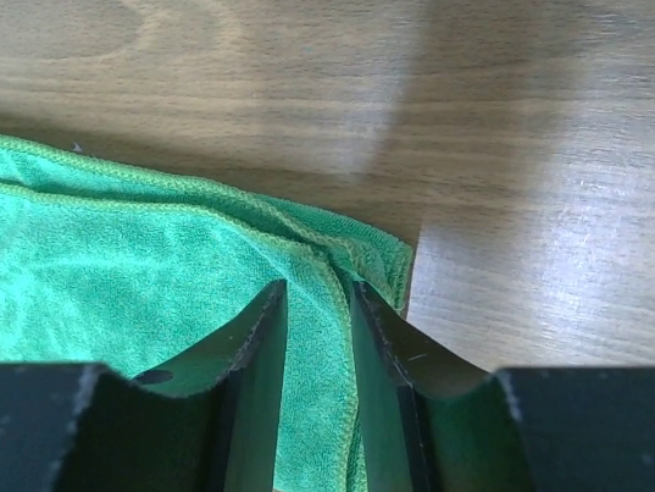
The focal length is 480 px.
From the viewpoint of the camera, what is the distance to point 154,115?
7.23 inches

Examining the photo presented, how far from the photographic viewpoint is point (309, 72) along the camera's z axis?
155 mm

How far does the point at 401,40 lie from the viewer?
141mm

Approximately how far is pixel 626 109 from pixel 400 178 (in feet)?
0.22

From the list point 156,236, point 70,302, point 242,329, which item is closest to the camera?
point 242,329

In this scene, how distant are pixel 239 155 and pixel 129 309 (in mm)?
92

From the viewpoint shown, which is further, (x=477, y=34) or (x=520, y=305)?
(x=520, y=305)

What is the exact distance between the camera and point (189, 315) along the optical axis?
8.06 inches

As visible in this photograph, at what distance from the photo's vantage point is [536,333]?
0.548ft

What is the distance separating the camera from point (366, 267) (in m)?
0.17

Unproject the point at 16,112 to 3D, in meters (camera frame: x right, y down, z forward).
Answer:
(-0.142, -0.061, 0.210)

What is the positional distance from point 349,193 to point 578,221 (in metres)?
0.07

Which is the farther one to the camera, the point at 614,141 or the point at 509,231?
the point at 509,231

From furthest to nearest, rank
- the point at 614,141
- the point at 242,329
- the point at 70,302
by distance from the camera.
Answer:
the point at 70,302 > the point at 614,141 > the point at 242,329

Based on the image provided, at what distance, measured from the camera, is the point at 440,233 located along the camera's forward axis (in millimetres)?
163

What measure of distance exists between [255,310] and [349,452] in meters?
0.11

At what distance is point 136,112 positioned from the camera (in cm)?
18.6

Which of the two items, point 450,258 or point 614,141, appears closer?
point 614,141

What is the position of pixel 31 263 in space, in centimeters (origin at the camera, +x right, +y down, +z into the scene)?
(-13.9, 0.8, 21.8)

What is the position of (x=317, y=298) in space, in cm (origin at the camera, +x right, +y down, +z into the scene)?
(-0.3, 1.9, 17.4)

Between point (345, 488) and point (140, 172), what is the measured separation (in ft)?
0.51

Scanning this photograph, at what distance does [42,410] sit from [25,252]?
22.0 cm

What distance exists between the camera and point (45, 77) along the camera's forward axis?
19.5cm
